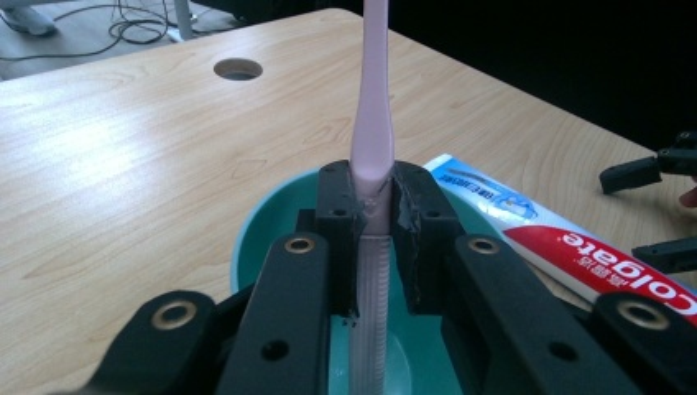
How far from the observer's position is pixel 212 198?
0.24 m

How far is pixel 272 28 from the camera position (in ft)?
1.48

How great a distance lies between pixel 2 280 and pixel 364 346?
7.82 inches

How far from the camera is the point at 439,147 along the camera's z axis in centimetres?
32.5

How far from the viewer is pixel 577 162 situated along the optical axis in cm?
34.4

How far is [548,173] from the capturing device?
1.059 ft

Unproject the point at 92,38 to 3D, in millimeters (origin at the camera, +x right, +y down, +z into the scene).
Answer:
(-1108, -689, 1532)

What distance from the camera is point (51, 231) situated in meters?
0.21

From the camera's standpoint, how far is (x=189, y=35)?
62.11 inches

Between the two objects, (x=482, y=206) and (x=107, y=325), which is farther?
(x=482, y=206)

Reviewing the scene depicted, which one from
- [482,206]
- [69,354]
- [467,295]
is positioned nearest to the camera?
[467,295]

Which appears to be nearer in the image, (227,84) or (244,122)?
(244,122)

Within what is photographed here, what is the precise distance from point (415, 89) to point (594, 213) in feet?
0.69

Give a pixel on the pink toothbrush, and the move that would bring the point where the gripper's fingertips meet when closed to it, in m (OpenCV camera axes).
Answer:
(372, 106), offset (-0.004, -0.025, -0.020)

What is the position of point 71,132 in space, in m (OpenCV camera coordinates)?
(-0.208, -0.049, 0.266)

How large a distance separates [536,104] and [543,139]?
74 mm

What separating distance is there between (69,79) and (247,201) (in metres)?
0.22

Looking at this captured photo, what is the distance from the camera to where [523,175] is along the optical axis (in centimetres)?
31.5
